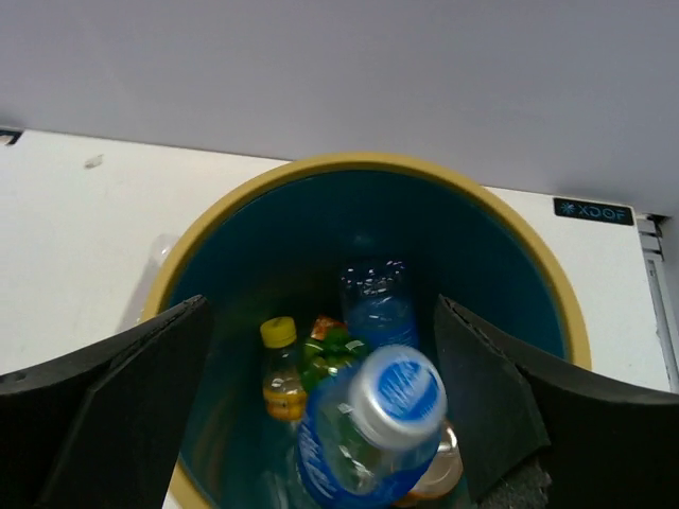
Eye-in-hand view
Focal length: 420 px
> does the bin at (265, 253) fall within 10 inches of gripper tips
yes
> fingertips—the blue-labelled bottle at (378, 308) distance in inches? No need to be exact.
8 inches
